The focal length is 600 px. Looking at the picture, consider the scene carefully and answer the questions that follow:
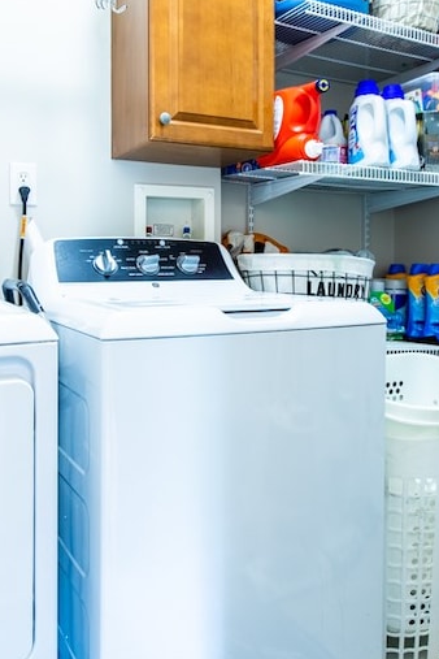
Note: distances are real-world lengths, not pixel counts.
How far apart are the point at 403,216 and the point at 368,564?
5.42 feet

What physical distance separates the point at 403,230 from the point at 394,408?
132cm

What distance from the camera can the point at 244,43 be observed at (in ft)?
5.30

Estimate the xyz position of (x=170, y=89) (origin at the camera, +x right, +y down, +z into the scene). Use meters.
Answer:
(-0.13, -0.64, 1.52)

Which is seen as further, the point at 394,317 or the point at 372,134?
the point at 394,317

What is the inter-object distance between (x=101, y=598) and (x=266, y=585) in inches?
13.4

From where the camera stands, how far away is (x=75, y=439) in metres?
1.15

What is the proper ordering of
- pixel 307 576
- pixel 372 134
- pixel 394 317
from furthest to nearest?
pixel 394 317
pixel 372 134
pixel 307 576

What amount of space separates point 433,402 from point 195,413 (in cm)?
114

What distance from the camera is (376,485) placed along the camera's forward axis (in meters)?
1.38

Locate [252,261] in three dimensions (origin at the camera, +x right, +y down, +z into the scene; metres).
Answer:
(0.10, -0.22, 1.88)

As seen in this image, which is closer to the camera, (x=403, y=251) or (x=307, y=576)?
(x=307, y=576)

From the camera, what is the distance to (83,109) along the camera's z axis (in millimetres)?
1765

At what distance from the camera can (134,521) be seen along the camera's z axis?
1.07 metres

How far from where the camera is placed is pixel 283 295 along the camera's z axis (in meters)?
1.74

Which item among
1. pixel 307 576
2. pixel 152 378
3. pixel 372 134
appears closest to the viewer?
pixel 152 378

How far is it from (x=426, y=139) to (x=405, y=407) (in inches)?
41.0

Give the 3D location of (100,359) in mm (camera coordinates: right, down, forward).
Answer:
(-207, 49, 1027)

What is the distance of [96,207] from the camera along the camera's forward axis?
5.97ft

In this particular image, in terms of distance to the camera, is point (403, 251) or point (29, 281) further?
point (403, 251)

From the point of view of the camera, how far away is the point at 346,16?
1.77 m

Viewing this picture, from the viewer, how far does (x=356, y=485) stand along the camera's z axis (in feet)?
4.39

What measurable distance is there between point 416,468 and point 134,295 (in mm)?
815
